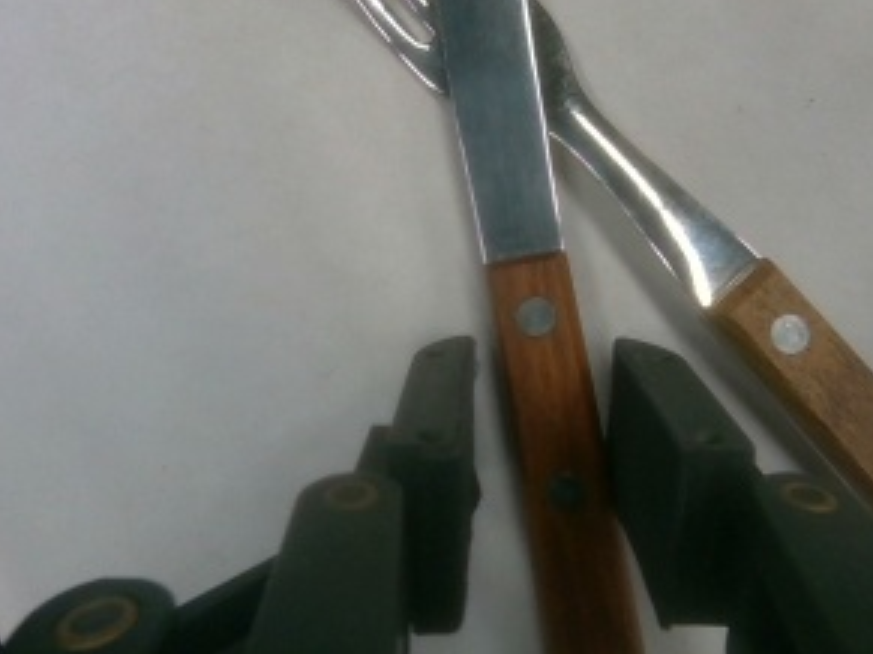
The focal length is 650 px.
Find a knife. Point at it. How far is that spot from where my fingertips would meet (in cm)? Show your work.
Where the fingertips would meet: at (536, 383), depth ≈ 11.2 cm
Knife: at (487, 49), depth ≈ 10.5 cm
Ahead = object depth - fingertip depth = 10.5 - 11.2 = -0.7 cm
Right of the fingertips ≈ -0.8 cm
Down from the fingertips ≈ -5.4 cm
Straight-line distance = √(ahead² + right² + down²) = √((-0.7)² + (-0.8)² + (-5.4)²) = 5.5 cm
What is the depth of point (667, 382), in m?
0.081
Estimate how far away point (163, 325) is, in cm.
11.2
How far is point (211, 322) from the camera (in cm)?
11.2
